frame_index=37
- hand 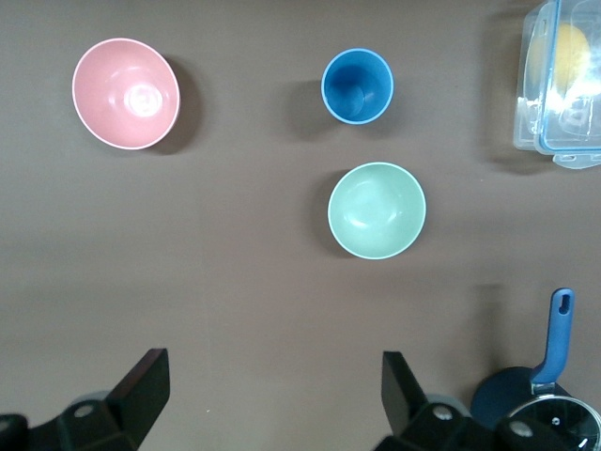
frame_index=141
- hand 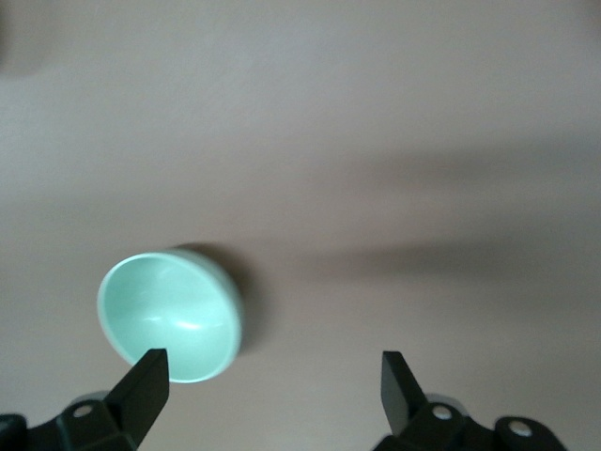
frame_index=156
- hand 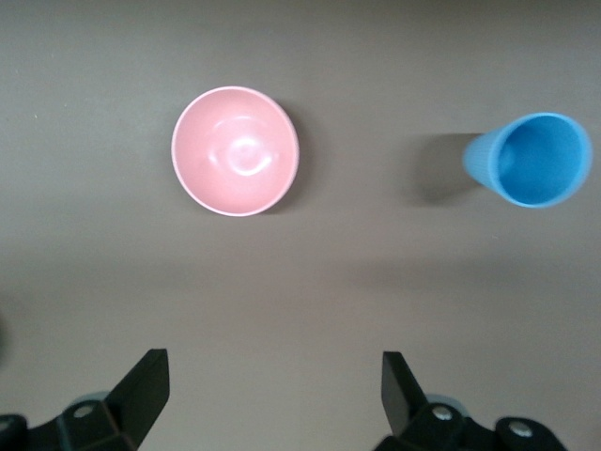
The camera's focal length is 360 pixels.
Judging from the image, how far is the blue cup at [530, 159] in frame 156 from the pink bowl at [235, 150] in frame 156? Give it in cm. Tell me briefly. ~32.5 centimetres
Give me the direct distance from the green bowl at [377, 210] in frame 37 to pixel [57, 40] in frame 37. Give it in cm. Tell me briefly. About 50.7 centimetres apart.
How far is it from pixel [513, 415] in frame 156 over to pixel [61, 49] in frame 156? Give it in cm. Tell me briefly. 75.3 centimetres or so.
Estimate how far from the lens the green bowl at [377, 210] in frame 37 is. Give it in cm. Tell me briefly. Around 54.9 centimetres.
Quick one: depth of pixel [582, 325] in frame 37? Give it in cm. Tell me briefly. Looks like 59.6 centimetres.
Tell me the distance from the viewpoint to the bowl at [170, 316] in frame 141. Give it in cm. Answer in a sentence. That's 36.5 centimetres.
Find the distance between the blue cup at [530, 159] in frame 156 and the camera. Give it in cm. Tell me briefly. Depth: 38.7 centimetres.
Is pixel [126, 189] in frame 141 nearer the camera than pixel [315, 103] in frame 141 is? no
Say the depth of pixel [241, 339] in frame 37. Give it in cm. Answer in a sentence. I'd estimate 58.9 centimetres.
